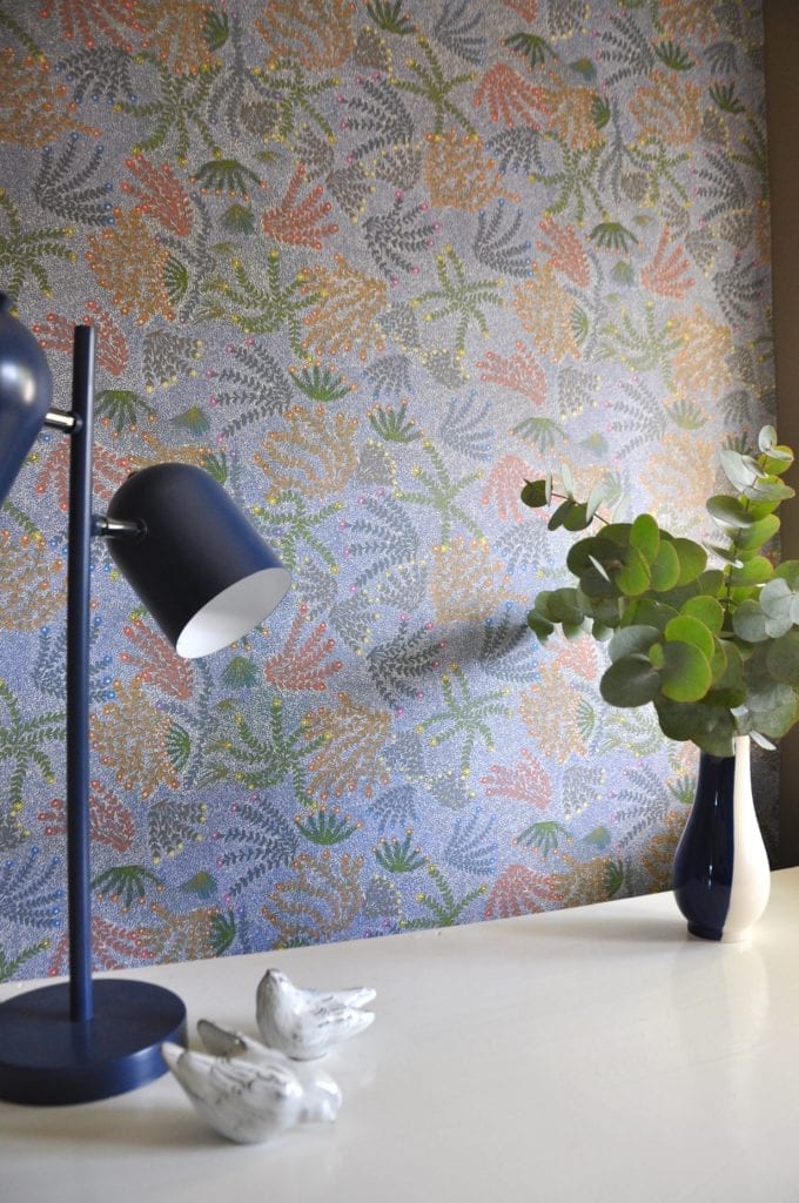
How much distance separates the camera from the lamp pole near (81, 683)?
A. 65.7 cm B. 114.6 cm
B

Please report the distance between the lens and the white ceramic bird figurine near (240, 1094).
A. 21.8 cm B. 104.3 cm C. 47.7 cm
B

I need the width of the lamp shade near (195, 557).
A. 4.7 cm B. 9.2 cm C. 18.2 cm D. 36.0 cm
B

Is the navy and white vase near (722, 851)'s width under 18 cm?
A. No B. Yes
B

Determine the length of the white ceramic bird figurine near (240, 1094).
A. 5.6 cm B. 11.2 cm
B

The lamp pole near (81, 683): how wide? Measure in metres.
0.014 m.

